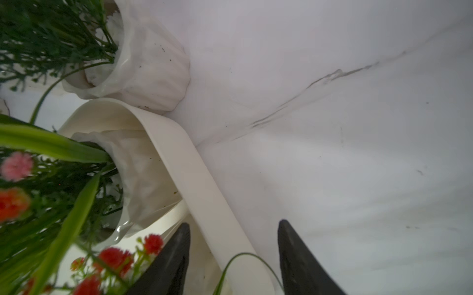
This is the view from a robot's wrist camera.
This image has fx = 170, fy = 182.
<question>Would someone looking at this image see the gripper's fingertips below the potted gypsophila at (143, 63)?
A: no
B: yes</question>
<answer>B</answer>
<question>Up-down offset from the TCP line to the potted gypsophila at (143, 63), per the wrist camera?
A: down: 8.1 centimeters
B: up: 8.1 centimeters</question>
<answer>B</answer>
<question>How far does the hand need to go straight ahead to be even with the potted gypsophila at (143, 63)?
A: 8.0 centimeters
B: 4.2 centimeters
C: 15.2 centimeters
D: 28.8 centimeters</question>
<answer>A</answer>
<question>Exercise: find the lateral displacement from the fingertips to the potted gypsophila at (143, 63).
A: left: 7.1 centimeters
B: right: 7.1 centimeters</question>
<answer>A</answer>
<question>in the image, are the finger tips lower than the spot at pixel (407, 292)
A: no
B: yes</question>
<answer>A</answer>
